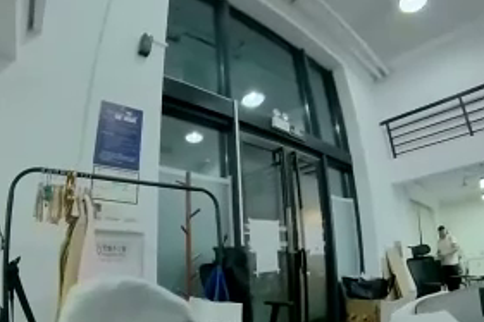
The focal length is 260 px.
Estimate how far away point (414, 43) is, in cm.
404.0
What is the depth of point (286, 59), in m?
3.894
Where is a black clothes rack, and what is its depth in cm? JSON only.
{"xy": [11, 269], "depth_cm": 86.5}
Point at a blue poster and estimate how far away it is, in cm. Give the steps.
Position in the image: (117, 140)
Endpoints: (96, 133), (140, 139)
Size in pixels = √((140 - 96)² + (139 - 133)²) = 44 px
Real size ≈ 29.0 cm
Depth = focal length · real size / size in pixels = 260 · 29.0 / 44 = 171.4 cm
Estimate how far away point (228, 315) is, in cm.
123.0
